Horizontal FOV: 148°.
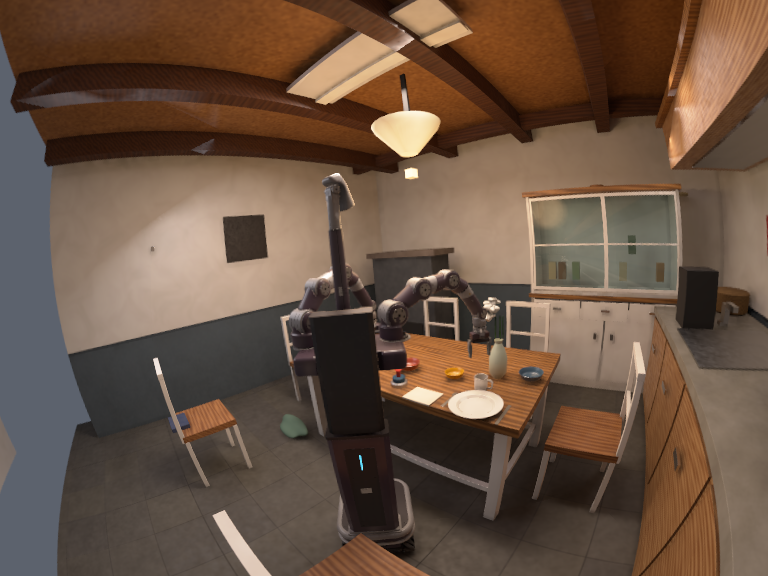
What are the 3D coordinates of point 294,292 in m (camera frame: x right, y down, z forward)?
(-1.196, 0.060, 3.841)

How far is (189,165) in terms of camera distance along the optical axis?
8.784ft

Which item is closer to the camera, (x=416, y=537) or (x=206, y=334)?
(x=416, y=537)

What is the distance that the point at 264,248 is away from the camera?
3472 millimetres

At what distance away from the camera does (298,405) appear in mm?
2957

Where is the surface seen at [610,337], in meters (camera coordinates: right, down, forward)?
(2.201, 0.481, 2.270)

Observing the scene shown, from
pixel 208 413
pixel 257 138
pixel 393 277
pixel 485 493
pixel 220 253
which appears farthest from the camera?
pixel 393 277

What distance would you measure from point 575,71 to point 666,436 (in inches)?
107.57

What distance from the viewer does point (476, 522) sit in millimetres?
1298

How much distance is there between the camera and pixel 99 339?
2.009 m

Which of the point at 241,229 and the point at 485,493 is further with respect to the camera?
the point at 241,229

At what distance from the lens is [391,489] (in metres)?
1.074

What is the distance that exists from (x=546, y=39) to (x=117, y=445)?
5091mm

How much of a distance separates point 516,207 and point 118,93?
4090 millimetres

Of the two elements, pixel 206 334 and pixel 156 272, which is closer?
pixel 156 272

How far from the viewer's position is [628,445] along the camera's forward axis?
1.508 meters

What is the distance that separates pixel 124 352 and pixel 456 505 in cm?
333.5

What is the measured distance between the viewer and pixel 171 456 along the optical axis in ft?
6.182

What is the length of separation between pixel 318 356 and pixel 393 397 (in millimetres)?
773

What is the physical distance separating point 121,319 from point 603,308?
4.841m

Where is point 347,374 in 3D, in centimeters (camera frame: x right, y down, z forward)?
(-12.7, 30.1, 99.7)

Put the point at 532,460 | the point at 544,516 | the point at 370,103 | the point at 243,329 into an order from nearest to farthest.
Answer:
1. the point at 544,516
2. the point at 532,460
3. the point at 370,103
4. the point at 243,329

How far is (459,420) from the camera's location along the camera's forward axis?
131.0cm
